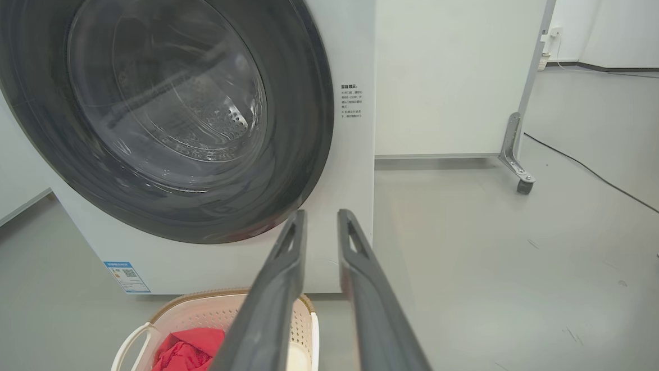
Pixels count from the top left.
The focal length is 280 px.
quick q: the basket at (198, 313) under 210 mm from the cam?
=> no
From this vantage point, how far off is the surface at (23, 277), in mm?
=> around 793 mm
What's the spatial distance between the surface at (590, 86) and the basket at (198, 313), in mm?
=> around 3073 mm
Let me check the distance from the surface at (545, 104) to the surface at (640, 177). Measure in mm.
=> around 1037 mm
Distance from camera to the surface at (545, 104) minus distance to the surface at (54, 245): what is it, in mm?
=> around 902 mm
please estimate depth for the surface at (432, 182)
Measure in mm.
=> around 1087 mm
From the surface at (404, 291), how far is the surface at (23, 277), in mm?
=> around 1128 mm
Please report the distance between the lens and the surface at (640, 177). Measure in mm.
=> around 971 mm
